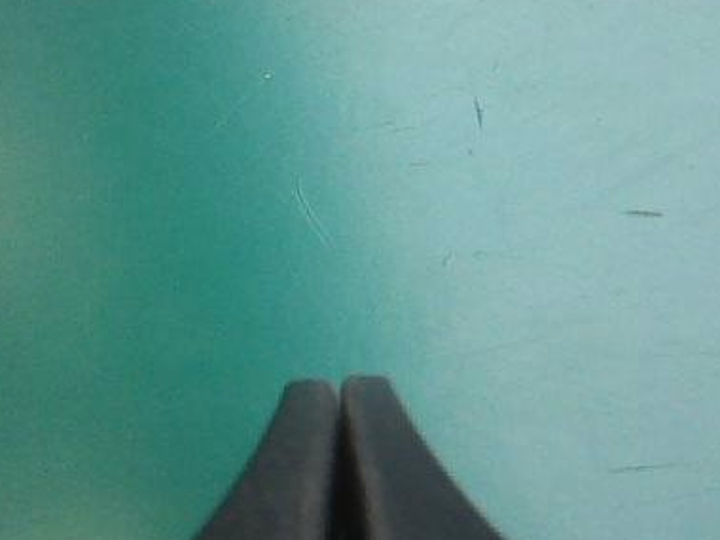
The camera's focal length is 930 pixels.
How far is the surface at (281,196) from where the picture was taken?
25.4 centimeters

Distance of the surface at (506,300) from the lens?
23.9 centimeters

how about the surface at (154,107), is it farther than 10 centimeters from the camera
(yes/no)
yes

Looking at this photo, what's the depth of the surface at (63,495)?
23.5 centimeters

Give me the range from the camera to the surface at (412,307).
24.1 centimeters

The surface at (237,114) is how far from the camera?
26.4 centimeters

